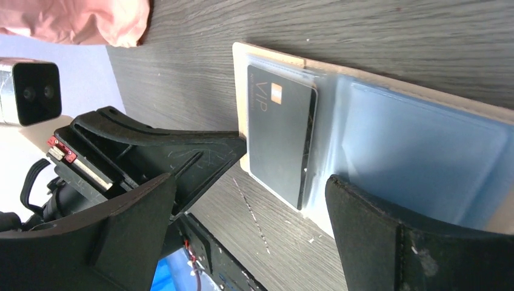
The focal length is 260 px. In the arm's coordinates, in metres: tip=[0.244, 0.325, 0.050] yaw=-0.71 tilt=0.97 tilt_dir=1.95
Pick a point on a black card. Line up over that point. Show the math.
Black card: at (282, 98)
Going straight down, the gripper lands at: (284, 164)
Offset right in the image ≈ -0.003 m
Offset up in the image ≈ 0.042 m
Image right, in the arm's axes = (cos(yaw), sin(yaw)) = (cos(-0.71), sin(-0.71)) = (0.758, -0.652)
Image up, in the arm's axes = (-sin(yaw), cos(yaw)) = (0.652, 0.758)
Move = offset right * image right + offset up * image up = -0.003 * (0.758, -0.652) + 0.042 * (0.652, 0.758) = (0.025, 0.034) m
New position = tip + move = (0.244, 0.325) + (0.025, 0.034) = (0.269, 0.359) m
Length of the move = sqrt(0.025^2 + 0.034^2) = 0.042 m
Lined up before moving (within 0.02 m)? 0.042 >= 0.02, so no
